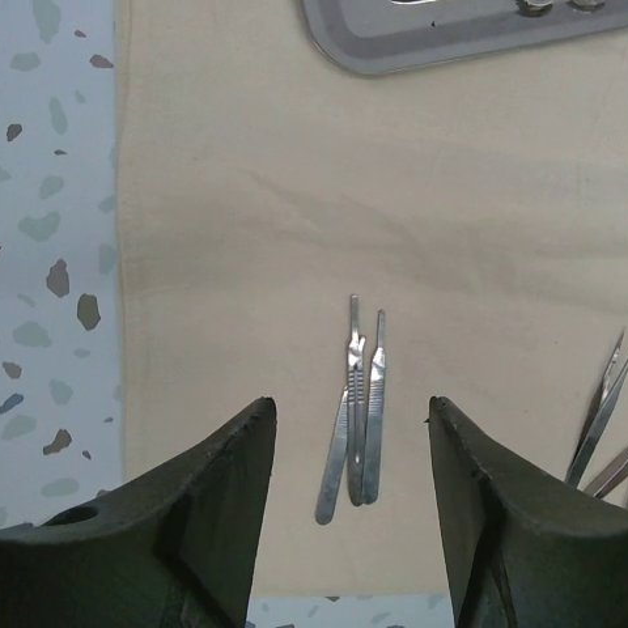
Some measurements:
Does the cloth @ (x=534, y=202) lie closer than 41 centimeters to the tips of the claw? yes
